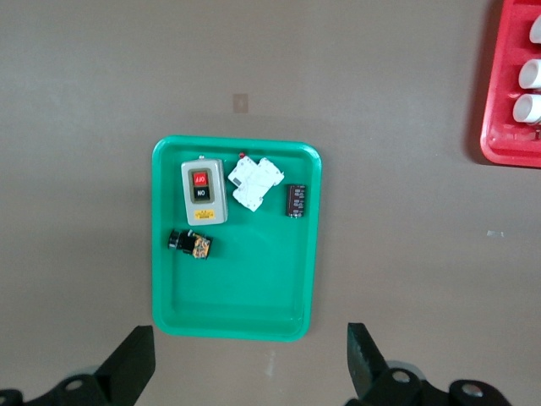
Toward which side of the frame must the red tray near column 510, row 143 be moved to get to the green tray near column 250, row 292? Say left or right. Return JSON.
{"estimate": "left"}
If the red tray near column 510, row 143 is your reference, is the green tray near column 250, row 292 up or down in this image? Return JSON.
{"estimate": "down"}
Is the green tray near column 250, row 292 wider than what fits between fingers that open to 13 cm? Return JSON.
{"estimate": true}
